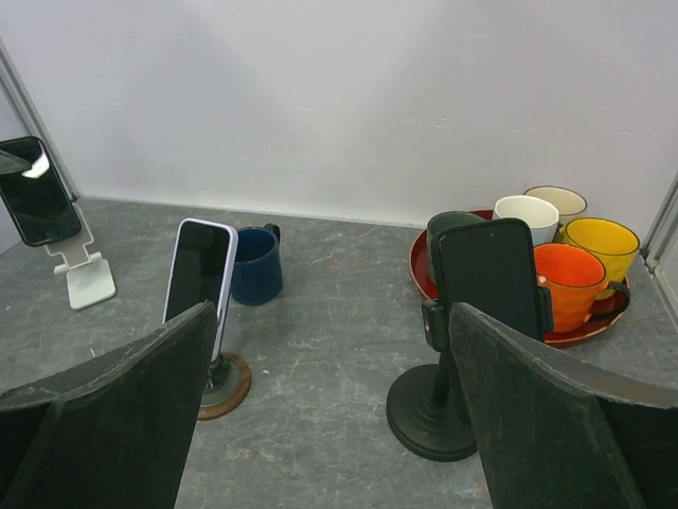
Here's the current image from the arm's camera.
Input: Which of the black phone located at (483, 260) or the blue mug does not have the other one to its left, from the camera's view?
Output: the blue mug
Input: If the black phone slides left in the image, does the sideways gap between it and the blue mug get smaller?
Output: yes
